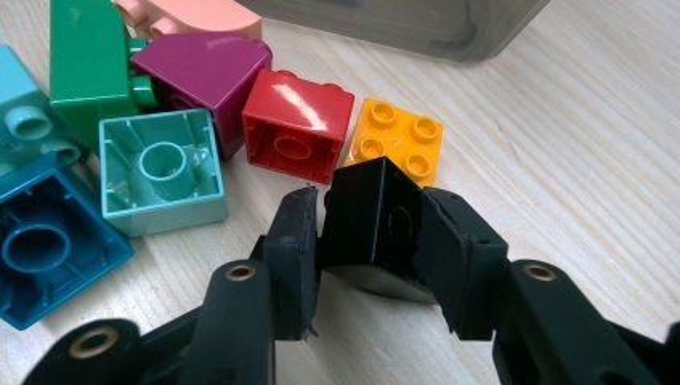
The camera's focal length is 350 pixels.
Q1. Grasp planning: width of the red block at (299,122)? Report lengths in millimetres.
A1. I'd put it at 31 mm.

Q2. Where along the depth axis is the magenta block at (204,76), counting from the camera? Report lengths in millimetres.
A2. 107 mm, roughly.

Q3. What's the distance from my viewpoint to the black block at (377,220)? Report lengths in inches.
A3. Roughly 3.1 in.

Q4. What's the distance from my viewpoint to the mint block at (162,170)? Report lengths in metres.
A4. About 0.110 m from the camera.

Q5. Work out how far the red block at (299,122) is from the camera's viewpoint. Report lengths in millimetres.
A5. Depth: 105 mm.

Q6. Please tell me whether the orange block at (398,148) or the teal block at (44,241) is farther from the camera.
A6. The orange block.

